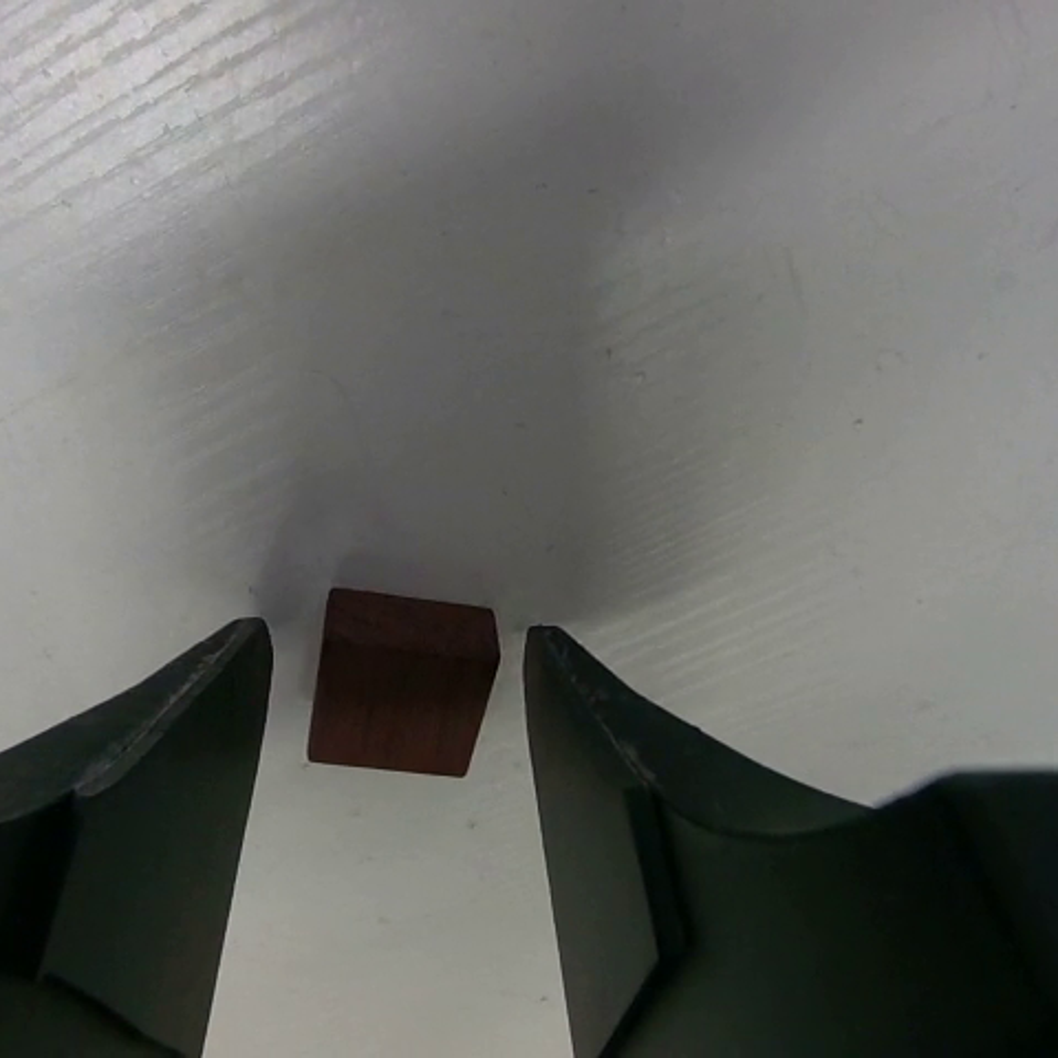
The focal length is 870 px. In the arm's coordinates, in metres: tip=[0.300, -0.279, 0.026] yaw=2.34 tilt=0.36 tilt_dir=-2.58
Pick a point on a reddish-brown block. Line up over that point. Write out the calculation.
Reddish-brown block: at (408, 666)
Spot straight below the gripper: (396, 641)
Offset right in the image ~ 0.002 m
Offset up in the image ~ 0.001 m
Image right, in the arm's axes = (cos(yaw), sin(yaw)) = (cos(2.34), sin(2.34)) = (-0.696, 0.718)
Image up, in the arm's axes = (-sin(yaw), cos(yaw)) = (-0.718, -0.696)
Move = offset right * image right + offset up * image up = 0.002 * (-0.696, 0.718) + 0.001 * (-0.718, -0.696) = (-0.002, 0.001) m
New position = tip + move = (0.300, -0.279) + (-0.002, 0.001) = (0.298, -0.278) m
Distance to move = sqrt((-0.002)**2 + 0.001**2) = 0.002 m
Lined up before the move (within 0.02 m)? 0.002 < 0.02, so yes
